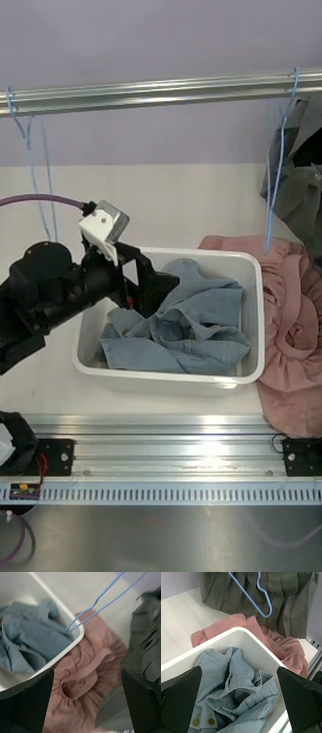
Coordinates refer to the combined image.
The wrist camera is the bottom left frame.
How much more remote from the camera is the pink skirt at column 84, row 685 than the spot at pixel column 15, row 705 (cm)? Roughly 37.3 centimeters farther from the camera.
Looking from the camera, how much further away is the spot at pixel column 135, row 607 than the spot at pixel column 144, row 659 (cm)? By about 32.3 centimeters.
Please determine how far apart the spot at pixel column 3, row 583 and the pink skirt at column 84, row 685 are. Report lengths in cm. That's roughly 44.1 centimeters.
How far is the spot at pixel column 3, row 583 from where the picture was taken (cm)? Approximately 46.0 centimeters.
